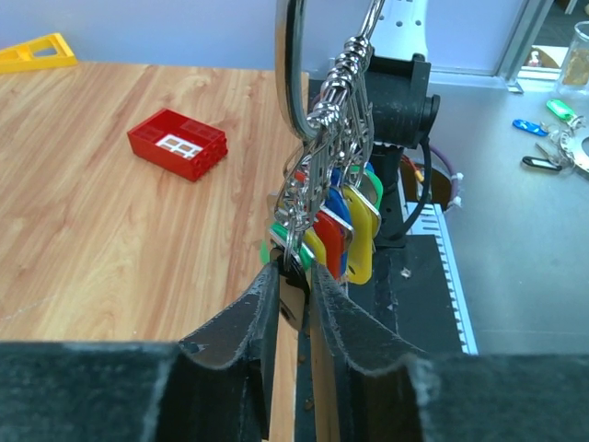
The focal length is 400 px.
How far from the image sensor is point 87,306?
34.9 cm

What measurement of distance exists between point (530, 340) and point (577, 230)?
0.17m

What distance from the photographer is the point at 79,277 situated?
0.37 meters

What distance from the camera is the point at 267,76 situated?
63.8 cm

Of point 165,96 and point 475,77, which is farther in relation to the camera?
point 475,77

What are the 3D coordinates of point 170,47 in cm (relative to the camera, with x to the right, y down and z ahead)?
(-21.0, -29.4, 67.6)

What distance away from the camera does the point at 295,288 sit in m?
0.14

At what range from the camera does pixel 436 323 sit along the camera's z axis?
0.35m

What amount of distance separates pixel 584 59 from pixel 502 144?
0.20 m

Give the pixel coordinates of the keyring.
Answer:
(289, 74)

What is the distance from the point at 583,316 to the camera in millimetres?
359

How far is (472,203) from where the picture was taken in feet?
1.49

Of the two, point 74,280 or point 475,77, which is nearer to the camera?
point 74,280

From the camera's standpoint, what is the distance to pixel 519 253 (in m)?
0.41

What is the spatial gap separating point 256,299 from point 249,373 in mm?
45

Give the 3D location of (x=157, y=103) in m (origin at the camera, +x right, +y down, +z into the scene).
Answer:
(-0.195, -0.168, 0.571)

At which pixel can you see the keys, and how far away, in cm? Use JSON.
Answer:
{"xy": [333, 230], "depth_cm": 15.4}

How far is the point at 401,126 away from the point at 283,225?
23.9 centimetres
